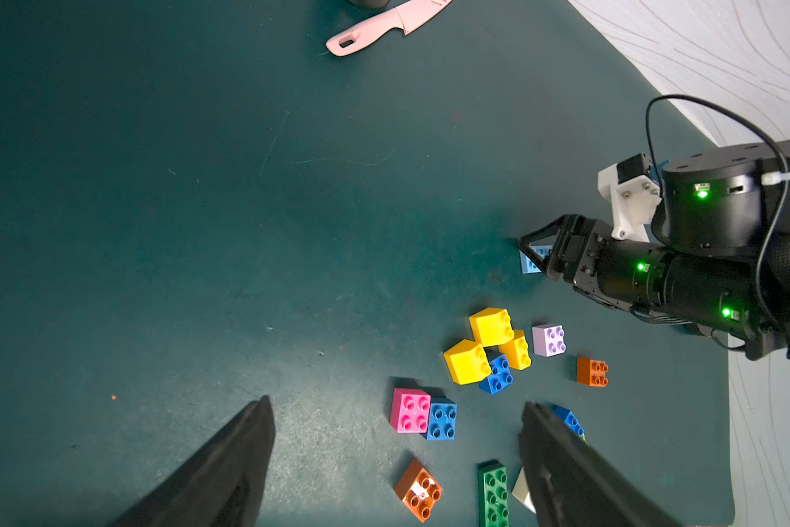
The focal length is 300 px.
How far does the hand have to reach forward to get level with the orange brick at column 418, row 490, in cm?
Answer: Estimated 9.0 centimetres.
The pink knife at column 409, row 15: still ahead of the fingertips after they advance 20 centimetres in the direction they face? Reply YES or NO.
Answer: YES
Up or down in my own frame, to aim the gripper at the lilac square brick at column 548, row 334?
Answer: Move down.
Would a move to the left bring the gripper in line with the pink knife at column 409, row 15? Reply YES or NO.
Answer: NO
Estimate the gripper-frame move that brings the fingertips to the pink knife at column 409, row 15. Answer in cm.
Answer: It's 1.3 centimetres right, 16.3 centimetres up and 34.7 centimetres forward.
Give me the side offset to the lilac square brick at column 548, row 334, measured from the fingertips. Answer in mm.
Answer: 182 millimetres right or so.
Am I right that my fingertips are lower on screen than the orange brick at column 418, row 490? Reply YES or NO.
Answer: NO.
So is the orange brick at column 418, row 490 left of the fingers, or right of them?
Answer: Right, no doubt.
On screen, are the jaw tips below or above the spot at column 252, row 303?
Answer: In the 2D image, the jaw tips are below the spot at column 252, row 303.
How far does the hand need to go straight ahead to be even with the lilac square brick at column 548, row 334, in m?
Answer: That'd be 0.218 metres.
